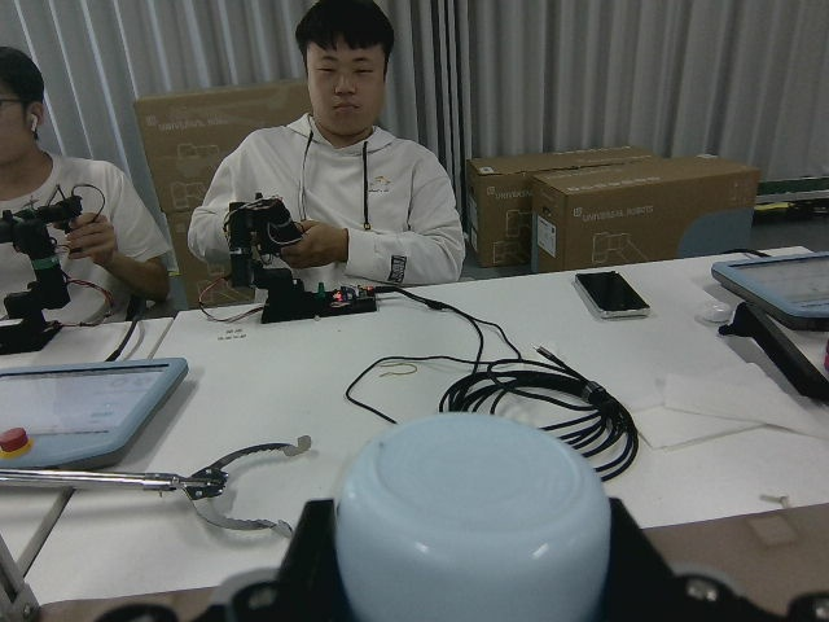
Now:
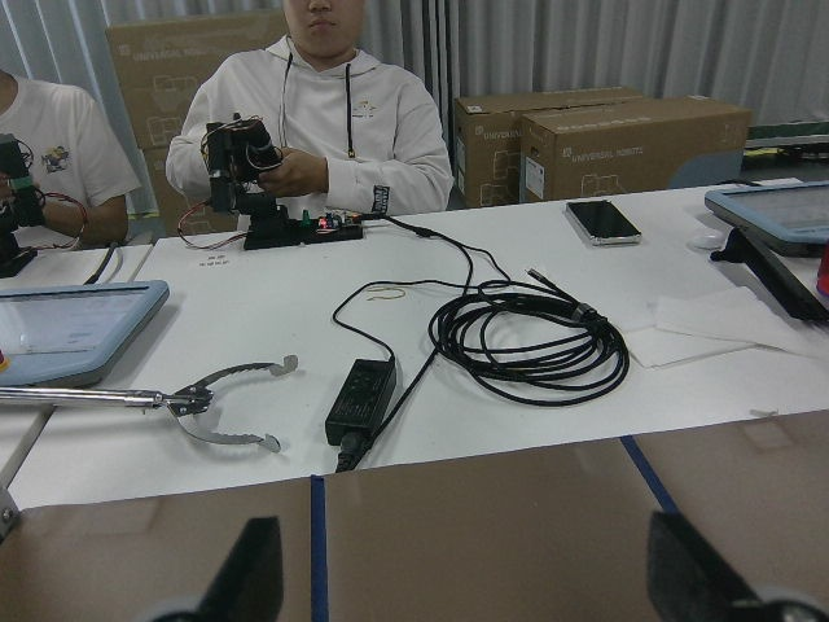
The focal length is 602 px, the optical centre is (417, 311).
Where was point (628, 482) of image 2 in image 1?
hidden
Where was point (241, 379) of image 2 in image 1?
[256, 459]
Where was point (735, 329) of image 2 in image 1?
[744, 408]
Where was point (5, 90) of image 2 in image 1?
[41, 167]
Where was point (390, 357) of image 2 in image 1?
hidden
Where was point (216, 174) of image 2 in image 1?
[237, 251]
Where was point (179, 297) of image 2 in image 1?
[197, 373]
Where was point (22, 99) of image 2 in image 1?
[57, 174]
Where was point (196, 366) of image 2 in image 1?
[213, 444]
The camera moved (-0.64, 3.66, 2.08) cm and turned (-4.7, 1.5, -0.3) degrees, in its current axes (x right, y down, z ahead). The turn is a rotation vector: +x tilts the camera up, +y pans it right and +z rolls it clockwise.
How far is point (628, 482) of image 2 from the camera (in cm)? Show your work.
Match in image 1: hidden, so can't triangulate
Estimated depth ≈ 42.8 cm
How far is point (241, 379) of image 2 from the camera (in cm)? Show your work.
Match in image 1: (256, 459)
Lens distortion: small
With the camera's turn undone = (256, 459) rotated by (4.7, -1.5, 0.3) degrees = (241, 408)
Shift in y = 408 − 379 = 29 px
Pixels from centre = 408 − 311 = 97 px
Depth = (focal length × move down − pixels from centre × move ahead) / shift = (602 × 3.66 − 97 × 2.08) / 29 = (2203.32 − 201.76) / 29 = 2001.56 / 29 = 69.0 cm
